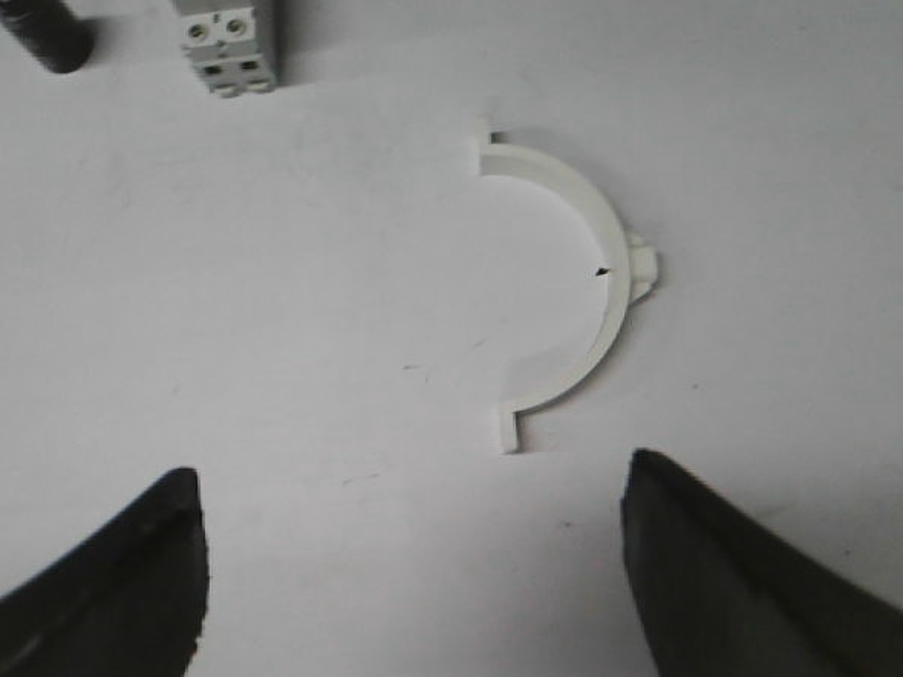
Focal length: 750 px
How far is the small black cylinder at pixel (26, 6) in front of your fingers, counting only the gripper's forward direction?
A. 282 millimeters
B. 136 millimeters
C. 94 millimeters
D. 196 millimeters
A
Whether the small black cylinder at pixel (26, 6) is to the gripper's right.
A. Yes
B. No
B
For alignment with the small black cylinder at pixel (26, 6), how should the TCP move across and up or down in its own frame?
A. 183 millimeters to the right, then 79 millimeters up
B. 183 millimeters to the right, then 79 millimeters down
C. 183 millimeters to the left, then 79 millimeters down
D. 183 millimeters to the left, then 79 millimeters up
D
